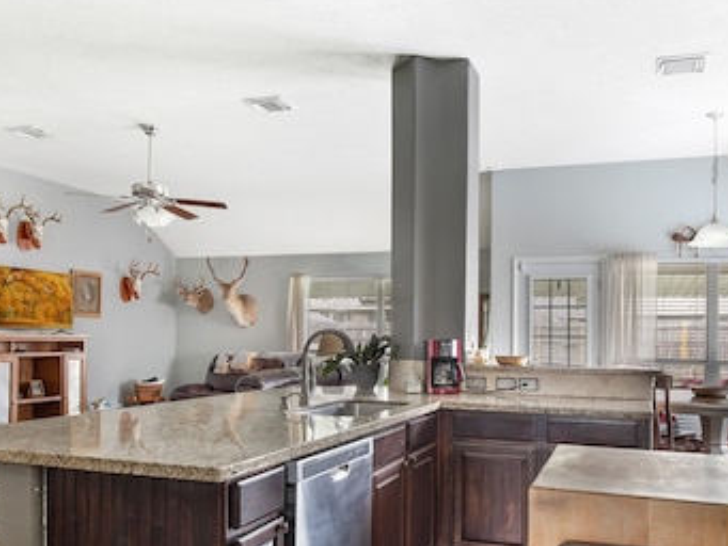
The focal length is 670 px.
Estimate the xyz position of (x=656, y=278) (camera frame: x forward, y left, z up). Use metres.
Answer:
(6.37, -2.86, -0.06)

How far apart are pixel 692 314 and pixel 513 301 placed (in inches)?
68.2

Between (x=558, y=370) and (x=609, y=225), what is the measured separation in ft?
10.4

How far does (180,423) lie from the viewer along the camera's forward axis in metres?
2.54

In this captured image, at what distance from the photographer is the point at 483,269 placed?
7740 millimetres

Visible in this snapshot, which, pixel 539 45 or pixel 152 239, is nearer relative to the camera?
pixel 539 45

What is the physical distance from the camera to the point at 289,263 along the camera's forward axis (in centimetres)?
954

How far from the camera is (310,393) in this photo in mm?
3165

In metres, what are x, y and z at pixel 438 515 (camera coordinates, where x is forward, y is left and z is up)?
(3.39, -0.39, -1.26)

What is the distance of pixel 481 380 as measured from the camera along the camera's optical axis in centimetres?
395

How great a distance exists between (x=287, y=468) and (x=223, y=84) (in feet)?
11.0

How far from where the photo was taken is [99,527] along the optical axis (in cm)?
190

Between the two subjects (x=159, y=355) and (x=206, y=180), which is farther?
(x=159, y=355)

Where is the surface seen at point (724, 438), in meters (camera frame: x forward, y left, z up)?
(4.63, -2.63, -1.20)

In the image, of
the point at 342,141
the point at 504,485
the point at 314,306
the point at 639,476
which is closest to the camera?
the point at 639,476

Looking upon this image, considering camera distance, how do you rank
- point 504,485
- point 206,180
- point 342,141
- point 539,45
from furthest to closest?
point 206,180 → point 342,141 → point 539,45 → point 504,485

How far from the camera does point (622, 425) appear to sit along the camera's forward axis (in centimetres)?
313

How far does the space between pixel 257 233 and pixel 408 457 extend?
255 inches

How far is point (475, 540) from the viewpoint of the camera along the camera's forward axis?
10.8 feet

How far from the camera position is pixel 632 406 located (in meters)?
3.30

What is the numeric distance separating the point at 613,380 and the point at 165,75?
11.2 feet

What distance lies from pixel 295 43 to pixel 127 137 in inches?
107

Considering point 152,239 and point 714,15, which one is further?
point 152,239
